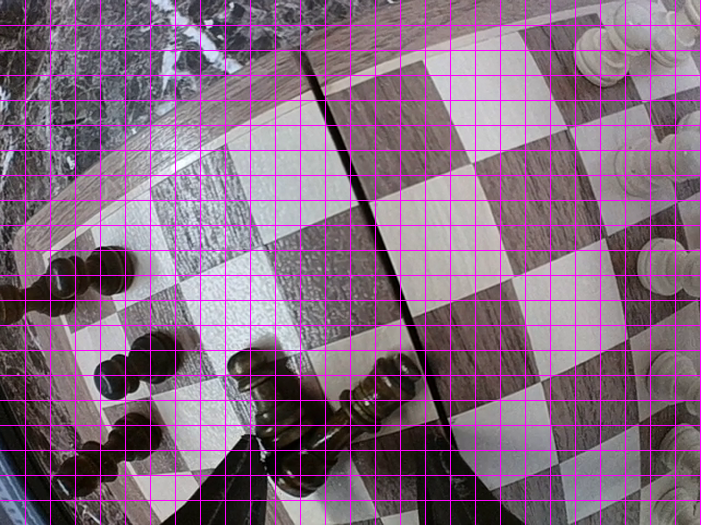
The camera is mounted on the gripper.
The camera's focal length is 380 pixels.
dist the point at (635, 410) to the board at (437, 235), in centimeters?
8.5
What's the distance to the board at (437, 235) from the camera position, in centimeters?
9.1
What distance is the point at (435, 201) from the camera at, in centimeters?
9.0
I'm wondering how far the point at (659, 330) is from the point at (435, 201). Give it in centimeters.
7.9
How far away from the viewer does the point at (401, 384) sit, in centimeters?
8.6
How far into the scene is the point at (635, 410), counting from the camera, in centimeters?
8.4
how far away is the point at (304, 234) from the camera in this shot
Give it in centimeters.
9.6
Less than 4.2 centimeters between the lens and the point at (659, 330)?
nope
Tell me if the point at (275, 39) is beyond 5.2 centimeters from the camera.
yep
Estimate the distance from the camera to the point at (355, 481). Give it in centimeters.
10.1
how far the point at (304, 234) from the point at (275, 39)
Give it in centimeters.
7.9
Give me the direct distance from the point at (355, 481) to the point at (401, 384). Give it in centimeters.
4.1
